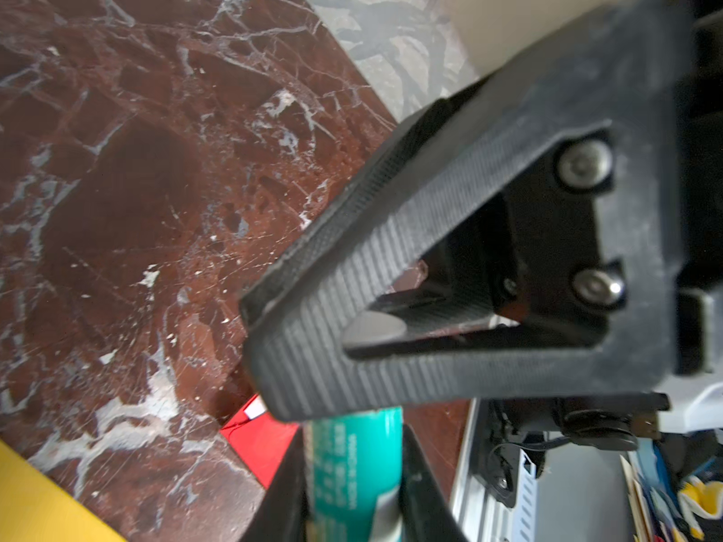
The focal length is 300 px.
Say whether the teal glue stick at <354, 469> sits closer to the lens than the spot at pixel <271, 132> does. Yes.
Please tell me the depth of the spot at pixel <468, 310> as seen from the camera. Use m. 0.099
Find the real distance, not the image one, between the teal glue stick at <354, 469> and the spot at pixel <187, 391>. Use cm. 17.3
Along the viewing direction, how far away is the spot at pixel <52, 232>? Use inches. 6.9
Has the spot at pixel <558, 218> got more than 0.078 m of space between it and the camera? No.
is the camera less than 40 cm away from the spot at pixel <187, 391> Yes.
